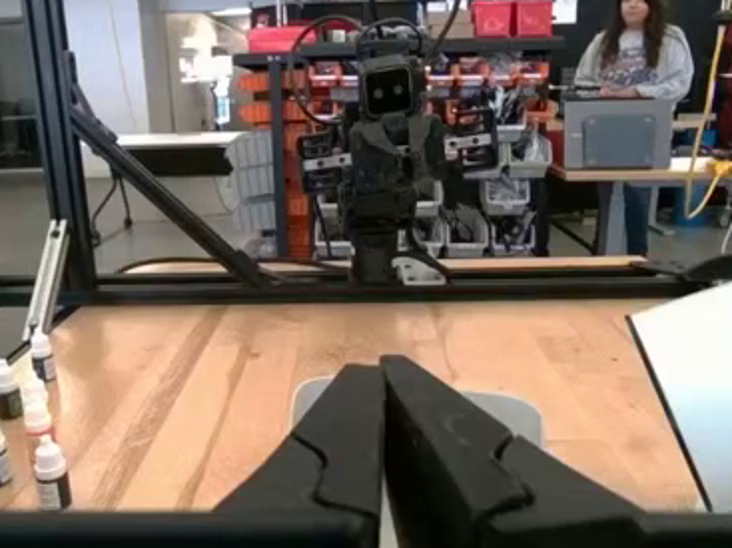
Q1. Range to pixel (x=541, y=481)?
A1. 0.07 m

Q2. camera to pixel (x=607, y=152) distance pls
A2. 2.23 m

Q3. What's the camera's distance to pixel (x=685, y=70)?
A3. 2.86 m

Q4. Straight-line distance, pixel (x=445, y=401) to pixel (x=192, y=100)?
A4. 4.47 m

